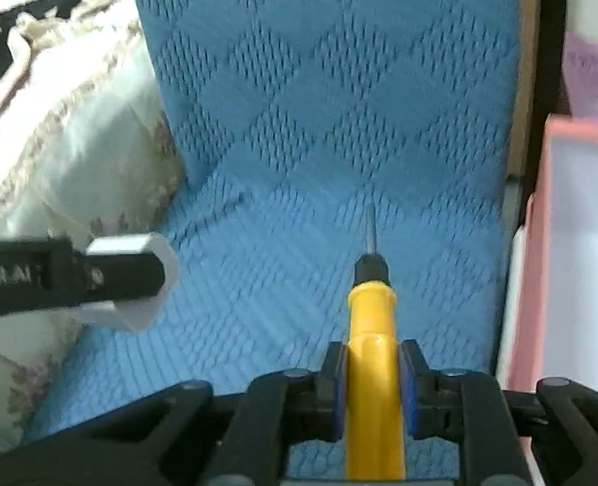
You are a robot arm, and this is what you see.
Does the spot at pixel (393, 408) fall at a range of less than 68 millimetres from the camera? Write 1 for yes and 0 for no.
0
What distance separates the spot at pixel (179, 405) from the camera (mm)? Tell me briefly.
Close to 80 millimetres.
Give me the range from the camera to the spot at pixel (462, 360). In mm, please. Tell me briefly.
337 millimetres from the camera.
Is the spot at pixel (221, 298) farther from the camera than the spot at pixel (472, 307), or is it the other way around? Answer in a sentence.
The spot at pixel (221, 298) lies farther out.
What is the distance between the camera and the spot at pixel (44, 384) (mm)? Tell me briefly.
Looks like 402 millimetres.
